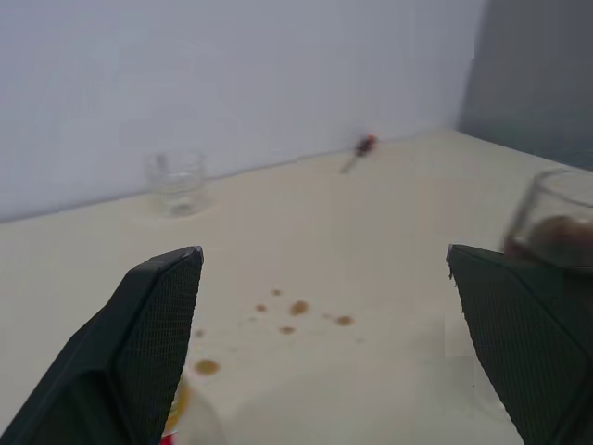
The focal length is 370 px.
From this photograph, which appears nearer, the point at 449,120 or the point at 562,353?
the point at 562,353

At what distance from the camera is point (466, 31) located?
84.6 centimetres

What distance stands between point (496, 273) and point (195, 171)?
1.726ft

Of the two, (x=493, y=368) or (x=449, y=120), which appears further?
(x=449, y=120)

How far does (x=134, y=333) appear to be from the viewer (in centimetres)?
6.4

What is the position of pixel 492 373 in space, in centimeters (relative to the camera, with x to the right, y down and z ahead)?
(4.5, 3.4, 8.3)

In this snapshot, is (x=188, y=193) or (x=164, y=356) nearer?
(x=164, y=356)

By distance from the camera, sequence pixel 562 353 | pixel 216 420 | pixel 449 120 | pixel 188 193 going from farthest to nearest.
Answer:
pixel 449 120 > pixel 188 193 > pixel 216 420 > pixel 562 353

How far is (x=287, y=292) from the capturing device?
1.295ft

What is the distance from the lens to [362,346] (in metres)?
0.333

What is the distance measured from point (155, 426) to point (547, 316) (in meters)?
0.077

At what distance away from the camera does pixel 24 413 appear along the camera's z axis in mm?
55

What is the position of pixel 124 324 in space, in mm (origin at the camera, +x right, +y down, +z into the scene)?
(-30, 17, 63)

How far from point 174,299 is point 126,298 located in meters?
0.014

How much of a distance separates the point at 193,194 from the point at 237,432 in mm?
364

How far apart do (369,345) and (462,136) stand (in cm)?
74.6

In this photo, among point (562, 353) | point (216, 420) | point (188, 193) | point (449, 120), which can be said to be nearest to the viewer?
point (562, 353)

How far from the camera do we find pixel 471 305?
0.303 ft

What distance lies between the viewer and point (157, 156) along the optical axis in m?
0.567

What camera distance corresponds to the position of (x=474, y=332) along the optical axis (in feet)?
0.299

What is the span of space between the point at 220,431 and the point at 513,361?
0.240 meters

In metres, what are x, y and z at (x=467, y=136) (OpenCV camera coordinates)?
(0.430, -0.224, 0.905)

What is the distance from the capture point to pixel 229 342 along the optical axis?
33.3cm
